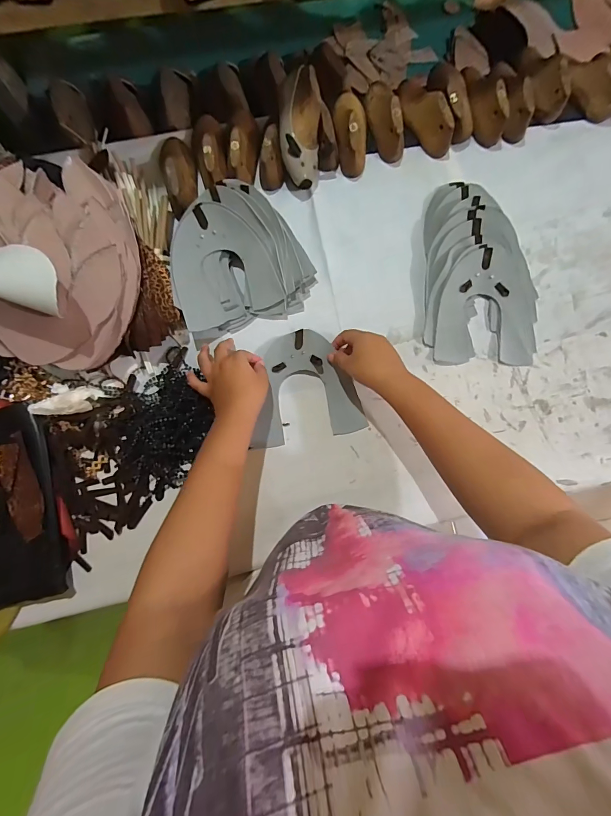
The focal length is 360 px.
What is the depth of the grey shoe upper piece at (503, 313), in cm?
51.8
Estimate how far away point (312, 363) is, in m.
0.490
